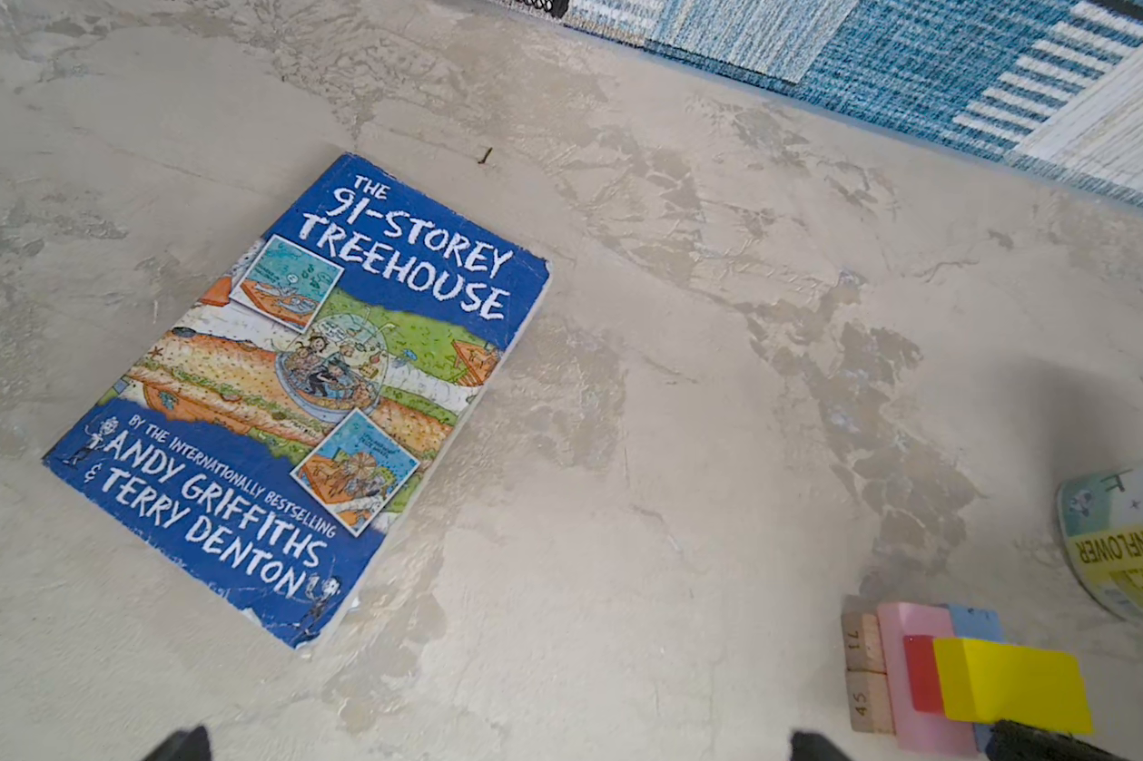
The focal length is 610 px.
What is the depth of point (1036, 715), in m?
0.252
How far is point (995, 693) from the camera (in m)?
0.252
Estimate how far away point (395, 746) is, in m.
0.248
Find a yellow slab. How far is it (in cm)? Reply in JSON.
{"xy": [1002, 681], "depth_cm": 25.4}
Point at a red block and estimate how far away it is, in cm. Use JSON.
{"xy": [918, 647], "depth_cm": 27.7}
